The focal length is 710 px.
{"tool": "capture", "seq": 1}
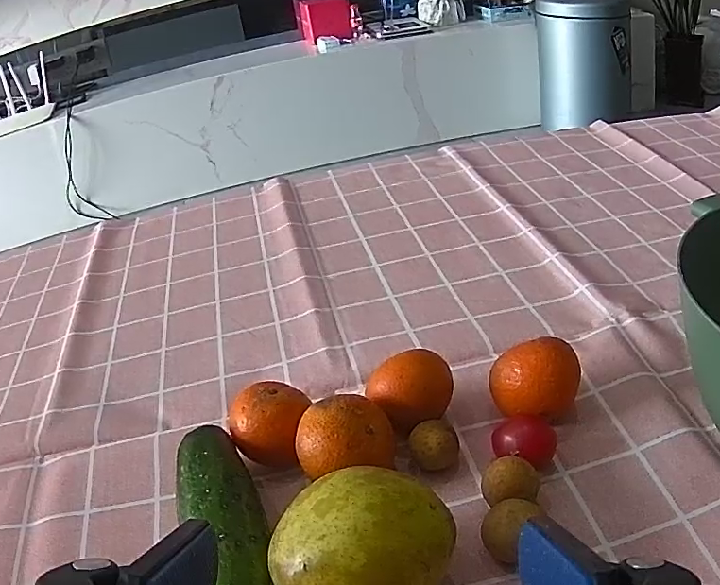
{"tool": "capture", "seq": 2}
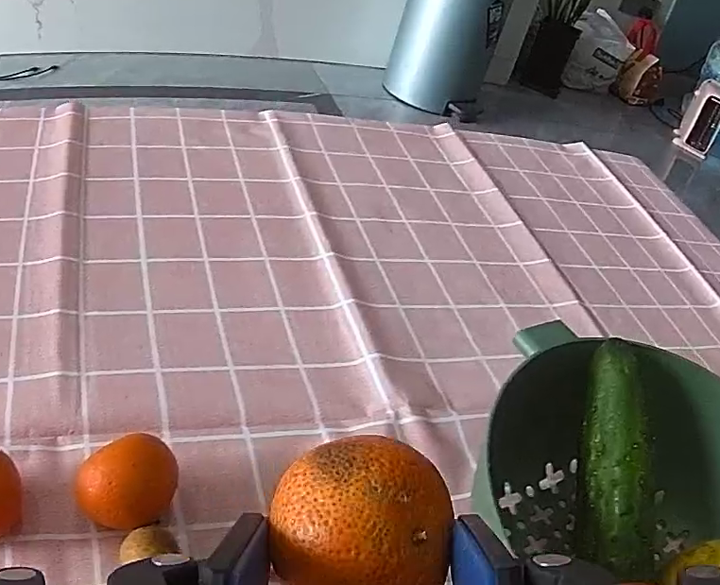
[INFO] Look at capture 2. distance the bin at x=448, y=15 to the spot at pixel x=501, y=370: 1351 millimeters
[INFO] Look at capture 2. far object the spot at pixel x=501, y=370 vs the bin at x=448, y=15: the bin at x=448, y=15
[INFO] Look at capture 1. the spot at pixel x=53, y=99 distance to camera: 1760 millimeters
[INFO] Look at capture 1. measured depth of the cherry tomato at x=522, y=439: 305 millimeters
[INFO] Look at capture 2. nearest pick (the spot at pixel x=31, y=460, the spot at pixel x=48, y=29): the spot at pixel x=31, y=460
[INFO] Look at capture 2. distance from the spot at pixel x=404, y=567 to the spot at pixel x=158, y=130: 475 millimeters
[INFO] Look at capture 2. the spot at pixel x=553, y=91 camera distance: 2074 millimeters
